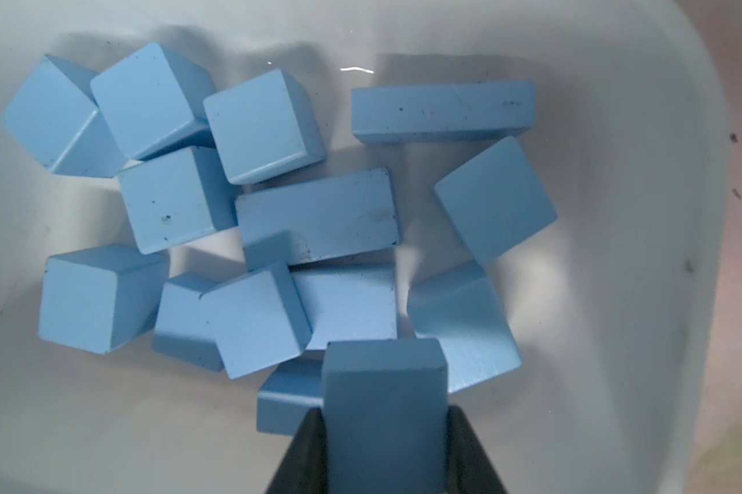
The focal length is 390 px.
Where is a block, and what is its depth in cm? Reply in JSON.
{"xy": [384, 379], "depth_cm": 8.3}
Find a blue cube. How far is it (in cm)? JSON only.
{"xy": [100, 290], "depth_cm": 14.4}
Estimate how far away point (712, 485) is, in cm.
15.4
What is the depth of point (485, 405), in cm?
16.0
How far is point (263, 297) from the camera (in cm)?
13.9
